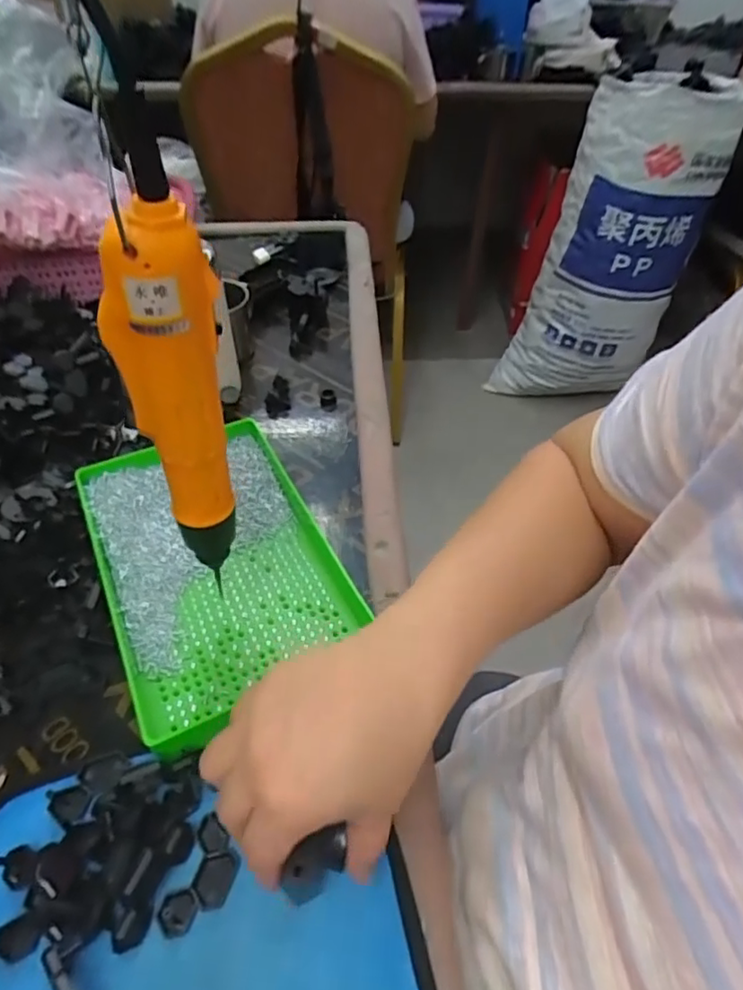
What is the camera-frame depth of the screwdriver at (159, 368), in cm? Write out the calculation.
Edge pixels: (173, 196), (205, 566)
Physical size across the view ≈ 16.6 cm
Apparent size = √((205 − 173)² + (566 − 196)²) = 371 px
Focal length ≈ 610 px
Distance = focal length × physical size / apparent size = 610 × 16.6 / 371 = 27.3 cm
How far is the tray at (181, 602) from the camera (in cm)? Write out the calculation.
Edge pixels: (113, 458), (200, 750)
Physical size across the view ≈ 22.0 cm
Apparent size = √((200 − 113)² + (750 − 458)²) = 305 px
Distance = focal length × physical size / apparent size = 610 × 22.0 / 305 = 44.0 cm
